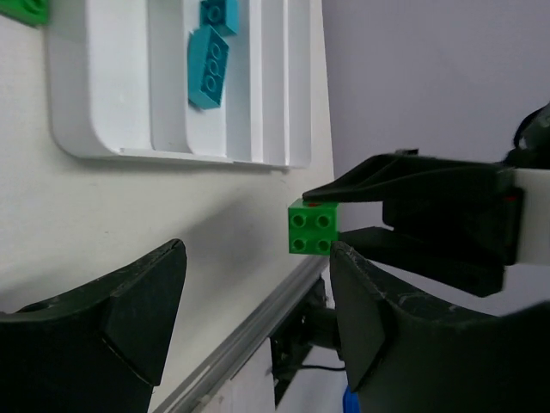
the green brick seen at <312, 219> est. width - 3.1cm.
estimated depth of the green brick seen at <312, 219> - 21.6cm.
